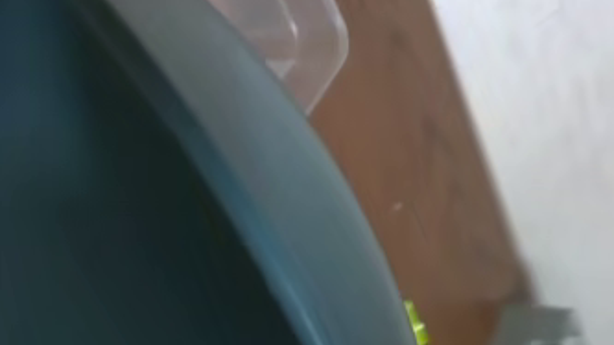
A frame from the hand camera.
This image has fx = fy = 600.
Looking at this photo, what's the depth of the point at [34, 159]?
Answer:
around 12.7 cm
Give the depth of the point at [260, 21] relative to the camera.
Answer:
around 40.0 cm
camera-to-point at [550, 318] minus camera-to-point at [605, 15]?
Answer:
around 19.3 cm
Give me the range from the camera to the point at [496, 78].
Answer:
around 68.7 cm
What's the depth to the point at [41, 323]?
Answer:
around 13.9 cm
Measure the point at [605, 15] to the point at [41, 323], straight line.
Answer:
around 59.5 cm
